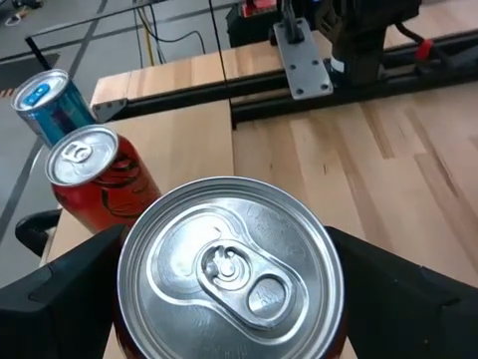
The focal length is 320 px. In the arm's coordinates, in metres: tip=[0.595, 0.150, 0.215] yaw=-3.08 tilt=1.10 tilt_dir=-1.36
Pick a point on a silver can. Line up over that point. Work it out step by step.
Silver can: pixel (232, 280)
Going straight down, the gripper lands at: (223, 238)
Gap right in the image ~ 0.005 m
Gap up in the image ~ -0.025 m
Image right, in the arm's axes = (cos(yaw), sin(yaw)) = (cos(-3.08), sin(-3.08)) = (-0.998, -0.062)
Image up, in the arm's axes = (-sin(yaw), cos(yaw)) = (0.062, -0.998)
Move = gap right * image right + gap up * image up = 0.005 * (-0.998, -0.062) + (-0.025) * (0.062, -0.998) = (-0.007, 0.025) m
Goal = tip + move = (0.595, 0.150) + (-0.007, 0.025) = (0.588, 0.175) m
Length of the move = sqrt((-0.007)**2 + 0.025**2) = 0.026 m
Lined up to begin with (within 0.02 m)? 0.026 >= 0.02, so no
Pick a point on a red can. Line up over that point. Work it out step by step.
Red can: pixel (104, 185)
Going straight down, the gripper lands at: (223, 238)
Gap right in the image ~ -0.083 m
Gap up in the image ~ 0.077 m
Image right, in the arm's axes = (cos(yaw), sin(yaw)) = (cos(-3.08), sin(-3.08)) = (-0.998, -0.062)
Image up, in the arm's axes = (-sin(yaw), cos(yaw)) = (0.062, -0.998)
Move = gap right * image right + gap up * image up = -0.083 * (-0.998, -0.062) + 0.077 * (0.062, -0.998) = (0.088, -0.072) m
Goal = tip + move = (0.595, 0.150) + (0.088, -0.072) = (0.683, 0.078) m
Length of the move = sqrt(0.088**2 + (-0.072)**2) = 0.114 m
Lined up to begin with (within 0.02 m)? 0.114 >= 0.02, so no
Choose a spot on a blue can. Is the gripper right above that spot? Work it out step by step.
Blue can: pixel (50, 106)
Going straight down, the gripper lands at: (223, 238)
Gap right in the image ~ -0.135 m
Gap up in the image ~ 0.155 m
Image right, in the arm's axes = (cos(yaw), sin(yaw)) = (cos(-3.08), sin(-3.08)) = (-0.998, -0.062)
Image up, in the arm's axes = (-sin(yaw), cos(yaw)) = (0.062, -0.998)
Move = gap right * image right + gap up * image up = -0.135 * (-0.998, -0.062) + 0.155 * (0.062, -0.998) = (0.144, -0.146) m
Goal = tip + move = (0.595, 0.150) + (0.144, -0.146) = (0.739, 0.004) m
Length of the move = sqrt(0.144**2 + (-0.146)**2) = 0.205 m
Lined up (within 0.02 m)? 0.205 >= 0.02, so no
